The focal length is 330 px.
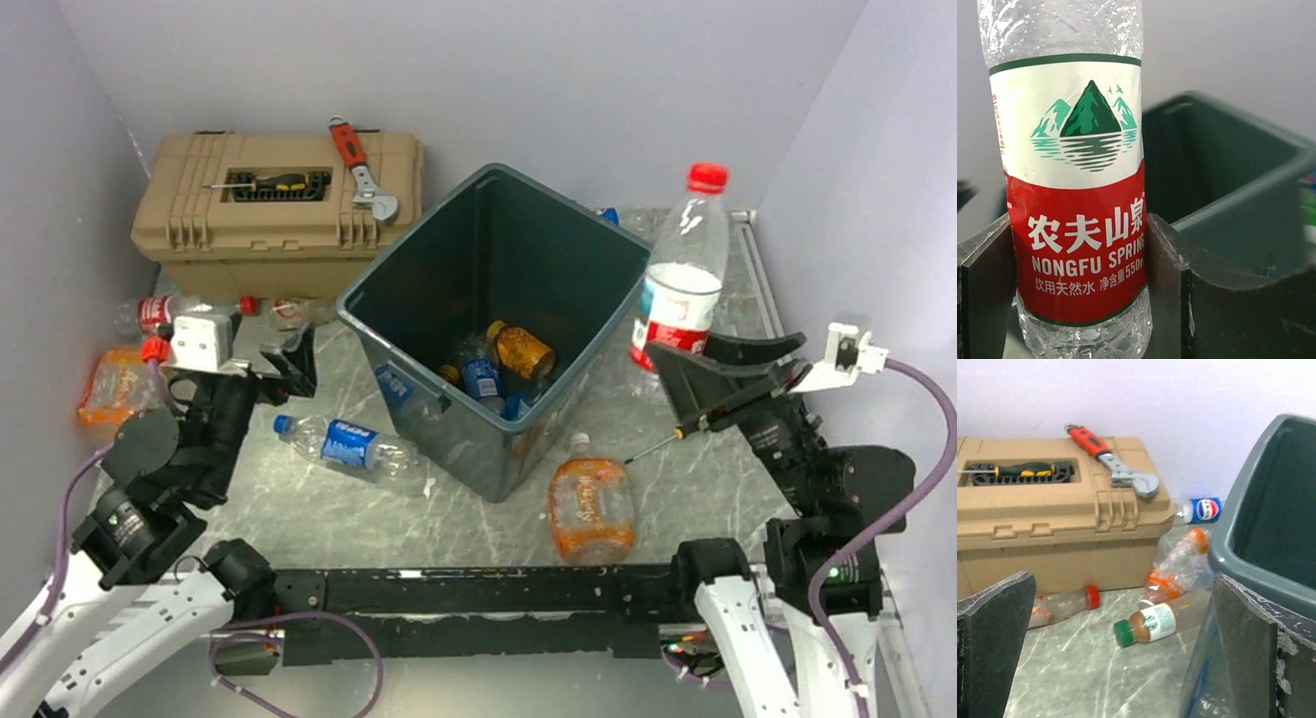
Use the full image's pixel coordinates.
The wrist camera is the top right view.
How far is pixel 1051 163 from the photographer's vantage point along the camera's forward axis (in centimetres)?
10.2

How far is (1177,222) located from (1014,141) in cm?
16.4

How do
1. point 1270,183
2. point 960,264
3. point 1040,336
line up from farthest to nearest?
point 1270,183 → point 1040,336 → point 960,264

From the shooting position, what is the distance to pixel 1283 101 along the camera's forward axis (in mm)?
694

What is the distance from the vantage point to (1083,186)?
0.104 m

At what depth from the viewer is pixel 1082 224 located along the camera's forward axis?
107 mm

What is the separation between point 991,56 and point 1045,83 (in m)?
0.023

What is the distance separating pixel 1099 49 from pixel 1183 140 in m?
0.407

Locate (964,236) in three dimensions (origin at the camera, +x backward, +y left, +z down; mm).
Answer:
(-841, 472, 158)

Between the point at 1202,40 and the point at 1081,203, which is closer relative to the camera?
the point at 1081,203

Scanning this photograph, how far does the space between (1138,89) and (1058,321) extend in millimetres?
87

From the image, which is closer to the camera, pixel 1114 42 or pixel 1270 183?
pixel 1114 42

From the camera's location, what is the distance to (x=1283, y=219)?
0.902 feet

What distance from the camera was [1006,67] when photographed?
0.322 feet

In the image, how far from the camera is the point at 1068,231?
107 millimetres

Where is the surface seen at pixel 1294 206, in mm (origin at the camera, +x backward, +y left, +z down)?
(-273, -124, 22)

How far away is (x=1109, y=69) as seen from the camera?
102 mm

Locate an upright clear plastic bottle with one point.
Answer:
[1073,209]
